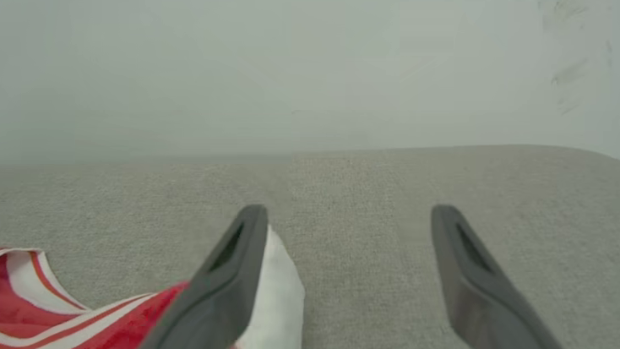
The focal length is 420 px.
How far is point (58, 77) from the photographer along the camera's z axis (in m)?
0.55

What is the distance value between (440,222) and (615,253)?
233 mm

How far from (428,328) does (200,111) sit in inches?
17.55

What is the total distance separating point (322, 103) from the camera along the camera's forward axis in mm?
557

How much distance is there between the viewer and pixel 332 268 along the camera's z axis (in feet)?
0.81

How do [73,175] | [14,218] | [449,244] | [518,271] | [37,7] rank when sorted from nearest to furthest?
[449,244] → [518,271] → [14,218] → [73,175] → [37,7]

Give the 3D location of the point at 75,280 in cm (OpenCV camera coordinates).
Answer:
(-13.8, 6.2, 24.9)

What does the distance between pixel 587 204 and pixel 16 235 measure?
1.378 ft

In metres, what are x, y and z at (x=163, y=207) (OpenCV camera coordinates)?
(-0.109, 0.025, 0.318)

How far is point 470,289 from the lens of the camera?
76 millimetres

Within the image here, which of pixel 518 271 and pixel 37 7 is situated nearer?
pixel 518 271

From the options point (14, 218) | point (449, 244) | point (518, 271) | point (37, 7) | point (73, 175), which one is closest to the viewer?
point (449, 244)

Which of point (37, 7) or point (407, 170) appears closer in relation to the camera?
point (407, 170)

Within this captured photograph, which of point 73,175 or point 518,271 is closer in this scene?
point 518,271

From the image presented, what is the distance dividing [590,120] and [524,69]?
13.5 centimetres

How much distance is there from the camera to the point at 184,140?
585 mm

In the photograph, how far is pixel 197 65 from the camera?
1.764 feet

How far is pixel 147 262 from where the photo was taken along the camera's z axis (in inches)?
10.22

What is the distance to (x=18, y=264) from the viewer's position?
0.26 m

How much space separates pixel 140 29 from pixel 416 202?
15.94 inches

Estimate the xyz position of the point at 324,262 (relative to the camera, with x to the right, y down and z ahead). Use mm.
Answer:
(9, 54, 250)

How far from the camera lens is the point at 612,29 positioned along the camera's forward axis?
0.50 m

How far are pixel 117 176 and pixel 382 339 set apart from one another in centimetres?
28.1
